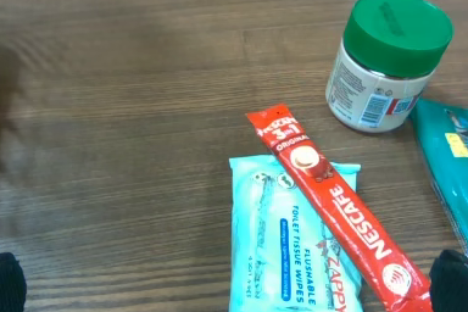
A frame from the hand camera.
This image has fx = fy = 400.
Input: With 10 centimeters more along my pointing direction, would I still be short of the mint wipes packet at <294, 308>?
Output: No.
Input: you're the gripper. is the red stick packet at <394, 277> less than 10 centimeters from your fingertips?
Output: No.
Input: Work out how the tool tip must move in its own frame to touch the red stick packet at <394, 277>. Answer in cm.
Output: 8.4 right, 8.1 down, 7.7 forward
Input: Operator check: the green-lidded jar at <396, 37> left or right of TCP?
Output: right
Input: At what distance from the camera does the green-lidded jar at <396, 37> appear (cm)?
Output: 24.7
